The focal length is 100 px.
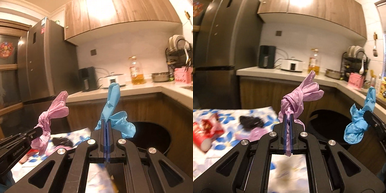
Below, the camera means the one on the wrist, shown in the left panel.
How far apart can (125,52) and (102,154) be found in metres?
1.367

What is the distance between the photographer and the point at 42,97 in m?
0.914

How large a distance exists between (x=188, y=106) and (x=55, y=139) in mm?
596

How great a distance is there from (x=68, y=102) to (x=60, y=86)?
21.5 cm

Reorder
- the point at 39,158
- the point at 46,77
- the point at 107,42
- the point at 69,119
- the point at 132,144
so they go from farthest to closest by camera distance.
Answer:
the point at 107,42 → the point at 69,119 → the point at 46,77 → the point at 39,158 → the point at 132,144

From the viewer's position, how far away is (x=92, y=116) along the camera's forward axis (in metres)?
0.914

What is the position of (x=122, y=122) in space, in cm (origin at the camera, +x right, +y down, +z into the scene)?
(3.5, 3.6, 12.7)

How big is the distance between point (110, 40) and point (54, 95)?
1.049m

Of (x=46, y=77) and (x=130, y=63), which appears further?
(x=130, y=63)

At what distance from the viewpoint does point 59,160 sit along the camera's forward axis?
0.057 metres

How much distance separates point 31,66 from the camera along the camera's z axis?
899mm

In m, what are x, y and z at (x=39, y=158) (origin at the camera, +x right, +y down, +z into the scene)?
(-0.248, 0.253, 0.293)

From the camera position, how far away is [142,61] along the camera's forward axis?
115.0 centimetres

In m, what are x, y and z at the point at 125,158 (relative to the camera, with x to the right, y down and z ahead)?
(0.022, 0.049, 0.063)

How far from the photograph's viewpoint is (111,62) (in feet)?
4.230

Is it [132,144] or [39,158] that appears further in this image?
[39,158]

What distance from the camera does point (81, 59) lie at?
4.668 ft

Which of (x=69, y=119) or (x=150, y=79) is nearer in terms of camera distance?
(x=69, y=119)

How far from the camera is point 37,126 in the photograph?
6.67 inches

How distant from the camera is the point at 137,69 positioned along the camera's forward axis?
1.003 m

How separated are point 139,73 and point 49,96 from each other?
992mm

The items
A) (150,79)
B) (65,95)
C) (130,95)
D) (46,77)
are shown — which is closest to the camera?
(65,95)

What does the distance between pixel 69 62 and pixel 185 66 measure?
140.4 cm
